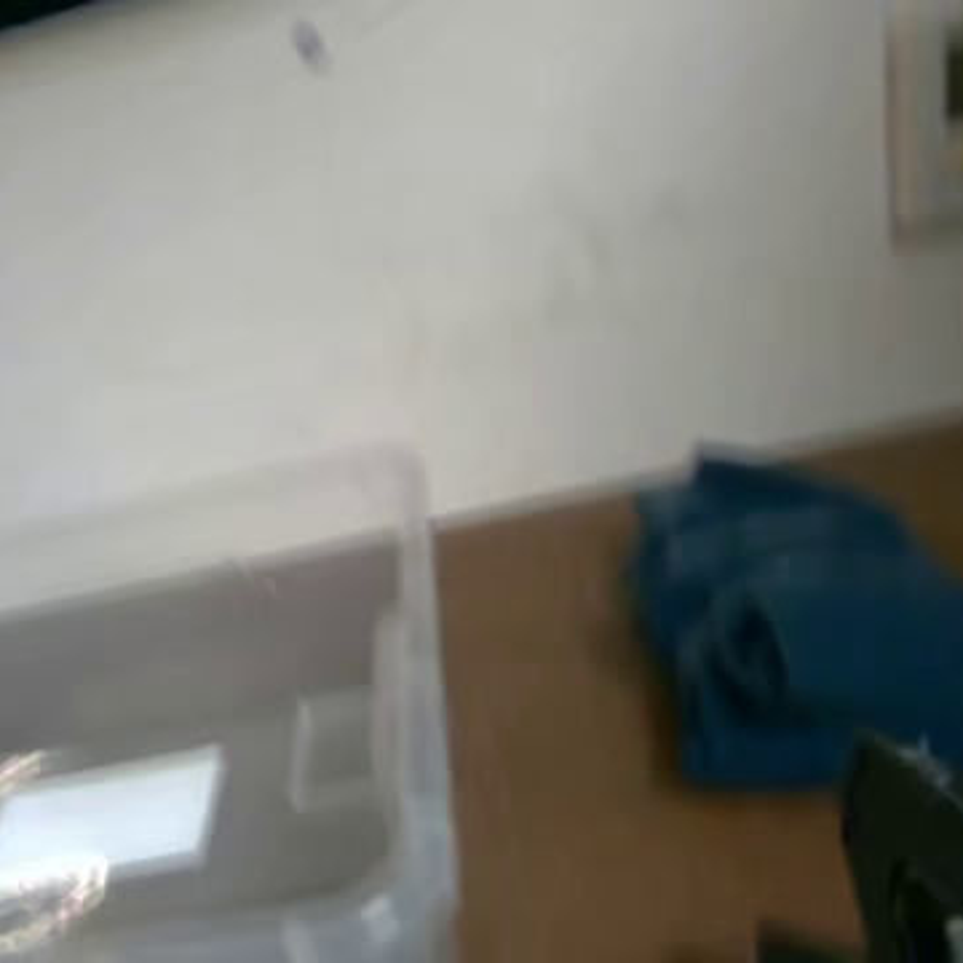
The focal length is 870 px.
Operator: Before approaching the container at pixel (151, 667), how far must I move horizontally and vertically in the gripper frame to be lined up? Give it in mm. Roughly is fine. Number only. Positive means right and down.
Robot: -115, 226
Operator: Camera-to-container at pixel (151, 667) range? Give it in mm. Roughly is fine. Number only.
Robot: 485
